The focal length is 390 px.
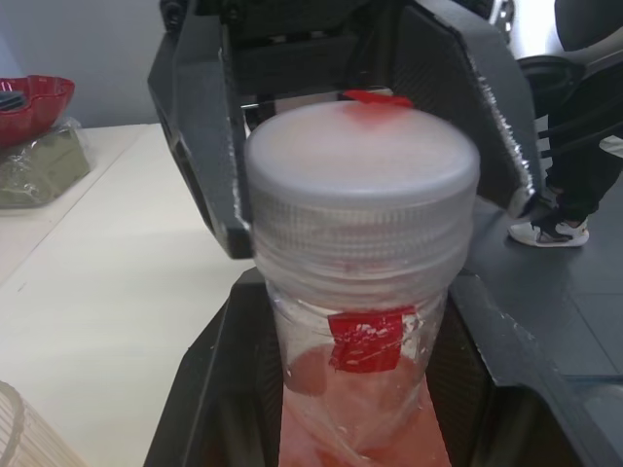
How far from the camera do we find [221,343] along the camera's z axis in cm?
6.2

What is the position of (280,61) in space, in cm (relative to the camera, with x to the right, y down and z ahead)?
(-0.8, -4.5, 10.1)

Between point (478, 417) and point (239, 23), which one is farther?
point (239, 23)

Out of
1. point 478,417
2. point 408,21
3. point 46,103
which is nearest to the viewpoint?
point 478,417

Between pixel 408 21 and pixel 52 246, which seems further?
pixel 52 246

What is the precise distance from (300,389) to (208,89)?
0.06m

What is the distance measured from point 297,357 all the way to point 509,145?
49 millimetres

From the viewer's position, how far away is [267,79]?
10.4cm

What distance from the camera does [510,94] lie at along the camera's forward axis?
0.06 metres

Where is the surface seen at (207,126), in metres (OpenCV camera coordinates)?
(-0.016, -0.017, 0.061)

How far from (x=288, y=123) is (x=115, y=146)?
620 millimetres

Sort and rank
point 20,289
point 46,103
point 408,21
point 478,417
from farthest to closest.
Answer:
point 46,103, point 20,289, point 408,21, point 478,417

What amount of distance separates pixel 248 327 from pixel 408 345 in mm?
26

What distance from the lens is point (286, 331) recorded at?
65mm

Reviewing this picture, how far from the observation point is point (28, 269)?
358 millimetres

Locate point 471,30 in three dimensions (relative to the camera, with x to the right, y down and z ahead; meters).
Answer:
(0.029, -0.036, 0.068)

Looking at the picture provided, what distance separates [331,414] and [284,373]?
0.040 feet

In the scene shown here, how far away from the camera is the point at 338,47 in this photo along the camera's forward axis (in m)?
0.10

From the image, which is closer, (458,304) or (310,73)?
(458,304)

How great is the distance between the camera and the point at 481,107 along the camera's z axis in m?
0.06

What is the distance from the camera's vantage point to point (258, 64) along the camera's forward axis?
0.10m

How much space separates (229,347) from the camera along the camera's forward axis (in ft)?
0.20

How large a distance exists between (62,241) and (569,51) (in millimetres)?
452
